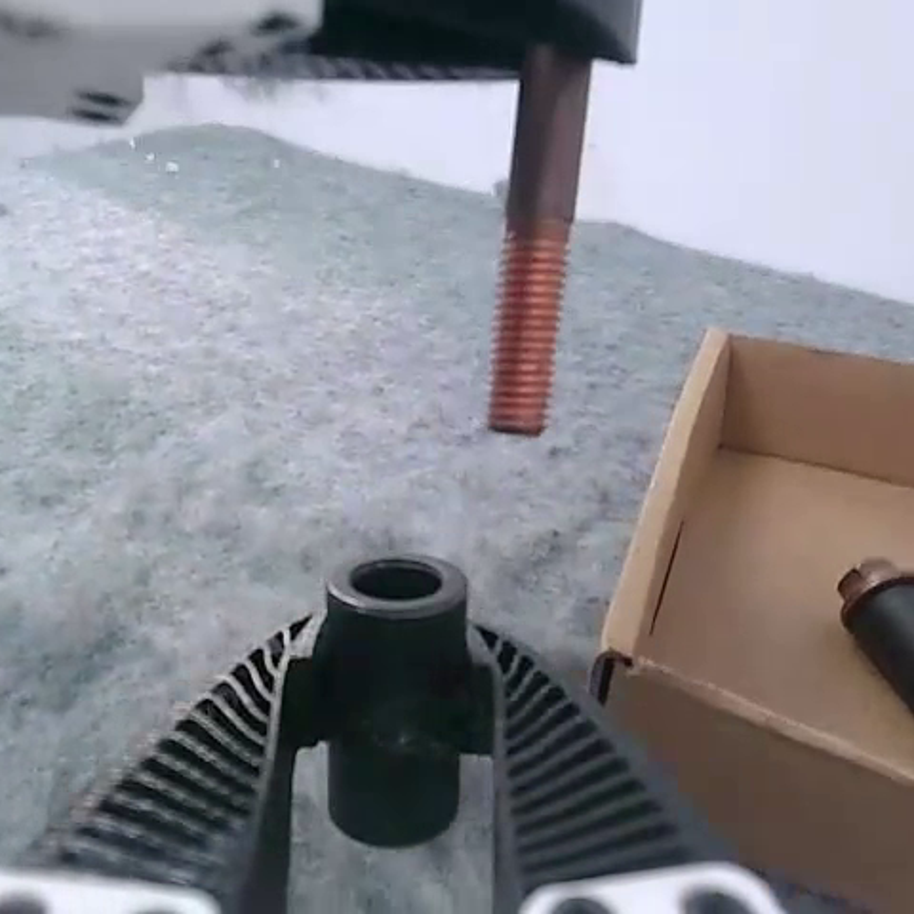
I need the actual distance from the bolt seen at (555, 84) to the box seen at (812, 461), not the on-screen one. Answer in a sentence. A string stretched from the bolt seen at (555, 84) to the box seen at (812, 461) would measure 8.1 inches.
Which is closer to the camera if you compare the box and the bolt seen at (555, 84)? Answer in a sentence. Of the box and the bolt seen at (555, 84), the camera is closer to the bolt.
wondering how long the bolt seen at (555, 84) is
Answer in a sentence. Physically, the bolt seen at (555, 84) is about 2.0 inches in length.
